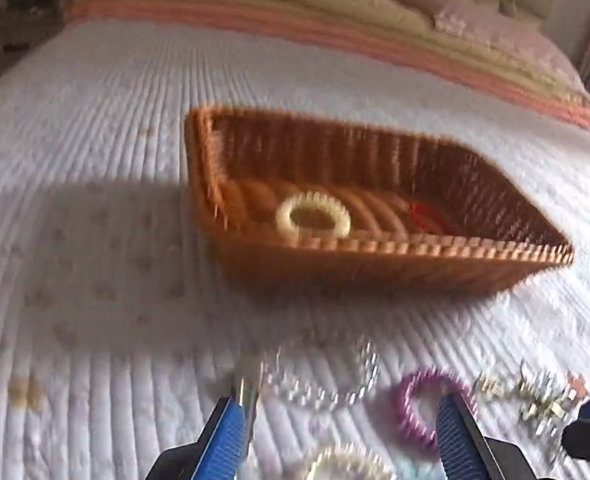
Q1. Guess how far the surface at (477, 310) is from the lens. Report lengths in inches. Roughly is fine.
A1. 13 in or so.

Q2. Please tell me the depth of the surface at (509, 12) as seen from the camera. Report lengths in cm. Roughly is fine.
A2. 169 cm, roughly.

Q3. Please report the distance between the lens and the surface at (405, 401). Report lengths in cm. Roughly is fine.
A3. The surface at (405, 401) sits about 23 cm away.

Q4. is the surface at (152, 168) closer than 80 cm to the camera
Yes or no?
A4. yes

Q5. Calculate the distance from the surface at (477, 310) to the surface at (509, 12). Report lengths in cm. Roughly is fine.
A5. I get 191 cm.

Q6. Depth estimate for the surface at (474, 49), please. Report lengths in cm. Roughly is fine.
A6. The camera is 121 cm from the surface at (474, 49).

